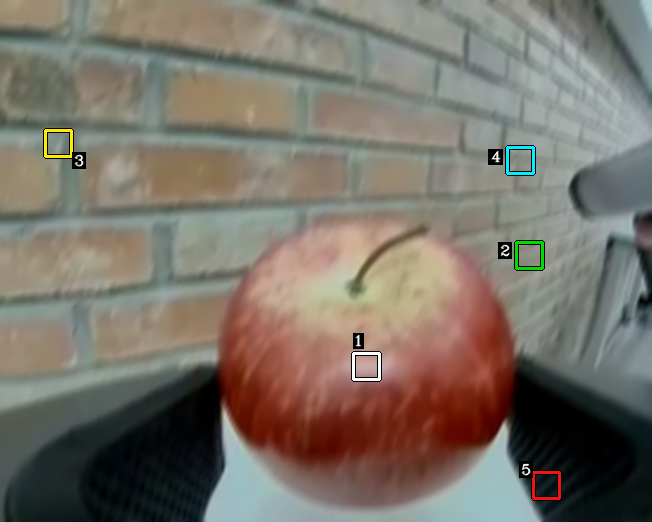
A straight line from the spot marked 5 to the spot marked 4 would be 23.6 inches long.
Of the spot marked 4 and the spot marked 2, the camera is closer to the spot marked 4.
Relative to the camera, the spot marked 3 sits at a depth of 7.8 inches.
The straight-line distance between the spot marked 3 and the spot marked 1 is 9.8 inches.
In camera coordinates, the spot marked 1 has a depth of 2.0 inches.
